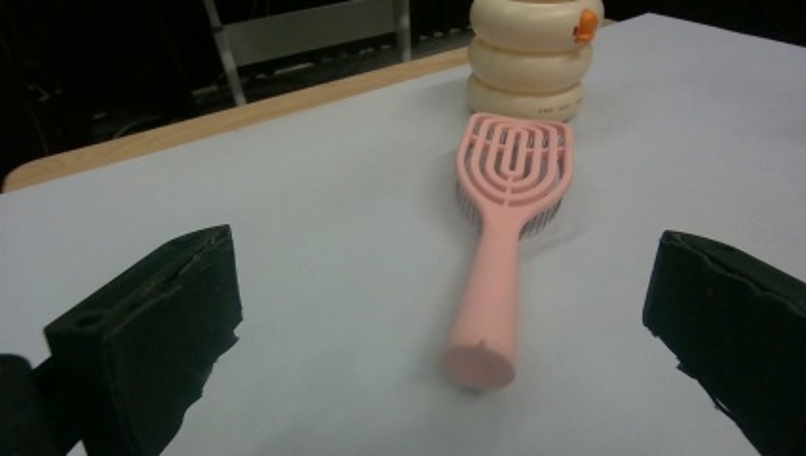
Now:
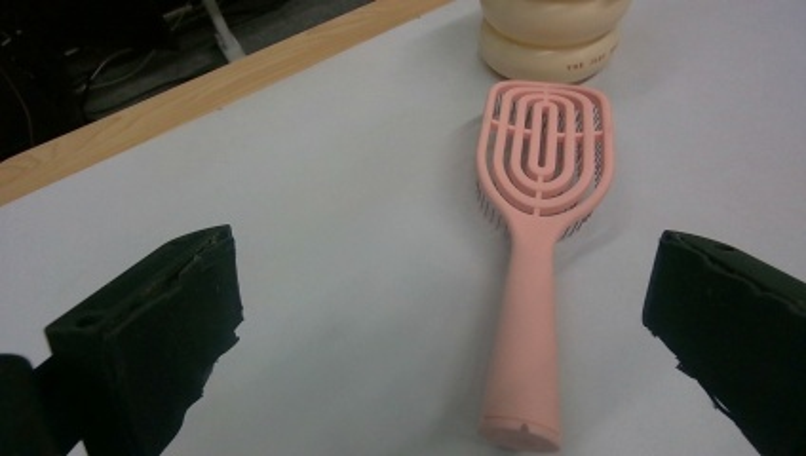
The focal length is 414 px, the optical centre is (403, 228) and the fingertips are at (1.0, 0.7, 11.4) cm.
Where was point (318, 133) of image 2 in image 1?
[319, 153]
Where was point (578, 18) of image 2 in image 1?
[549, 69]
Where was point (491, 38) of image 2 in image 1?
[476, 88]
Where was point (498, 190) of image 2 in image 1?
[474, 186]
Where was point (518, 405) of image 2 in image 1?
[477, 328]
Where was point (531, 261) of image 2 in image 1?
[498, 237]
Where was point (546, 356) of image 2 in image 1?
[506, 298]
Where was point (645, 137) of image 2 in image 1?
[606, 167]
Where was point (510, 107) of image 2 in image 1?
[488, 129]
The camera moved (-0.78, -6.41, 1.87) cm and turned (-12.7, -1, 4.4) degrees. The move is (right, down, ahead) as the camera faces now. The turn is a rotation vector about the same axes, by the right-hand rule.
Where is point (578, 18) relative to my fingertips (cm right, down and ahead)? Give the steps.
Same point in image 1: (549, 69)
Lens distortion: small
Without the rotation = (549, 69) rotated by (12.7, 1, -4.4) degrees = (558, -63)
Shift in y = -63 - 18 = -81 px
Pixels from centre = -63 - 228 = -291 px
Depth = (focal length · move down - pixels from centre · move ahead) / shift = (414 · (-6.41) - (-291) · 1.87) / (-81) = (-2653.74 - (-544.17)) / (-81) = -2109.57 / (-81) = 26.0 cm
Right of the camera ≈ 11.1 cm
Down from the camera ≈ -13.4 cm
From the fingertips = (right, down, depth) - fingertips = (11.1, -13.4, 26.0) - (1.0, 0.7, 11.4) = (10.1, -14.1, 14.6) cm
Between the fingers? no
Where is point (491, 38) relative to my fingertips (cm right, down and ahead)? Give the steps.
Same point in image 1: (476, 88)
Lens distortion: small
Without the rotation = (476, 88) rotated by (12.7, 1, -4.4) degrees = (476, -32)
Shift in y = -32 - 38 = -70 px
Pixels from centre = -32 - 228 = -260 px
Depth = (focal length · move down - pixels from centre · move ahead) / shift = (414 · (-6.41) - (-260) · 1.87) / (-70) = (-2653.74 - (-486.2)) / (-70) = -2167.54 / (-70) = 31.0 cm
Right of the camera = (x - centre x) · depth / focal length = (491 - 403) · 31.0 / 414 = 6.6 cm
Down from the camera = (y - centre y) · depth / focal length = (38 - 228) · 31.0 / 414 = -14.2 cm
From the fingertips = (right, down, depth) - fingertips = (6.6, -14.2, 31.0) - (1.0, 0.7, 11.4) = (5.6, -14.9, 19.6) cm
Between the fingers? no
